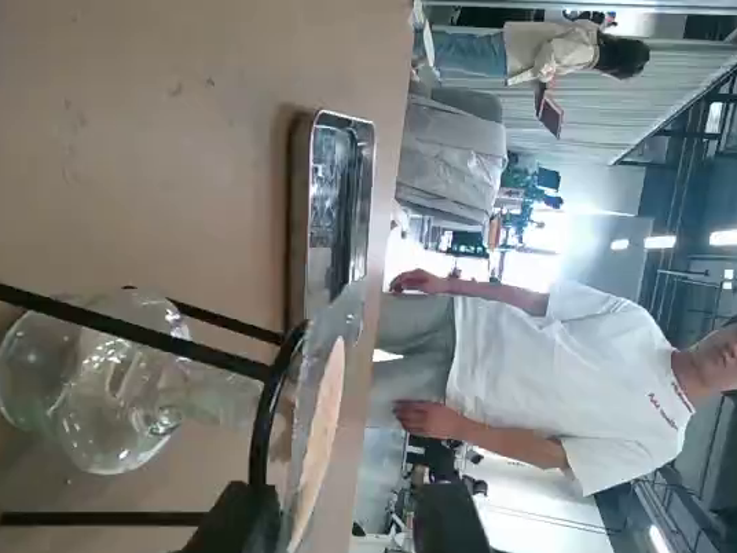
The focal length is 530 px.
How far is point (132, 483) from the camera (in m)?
0.31
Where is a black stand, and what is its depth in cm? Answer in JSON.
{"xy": [271, 374], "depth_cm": 17.0}
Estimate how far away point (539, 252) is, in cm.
600.4
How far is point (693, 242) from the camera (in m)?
5.30
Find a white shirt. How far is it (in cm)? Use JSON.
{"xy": [579, 374], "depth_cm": 121.0}
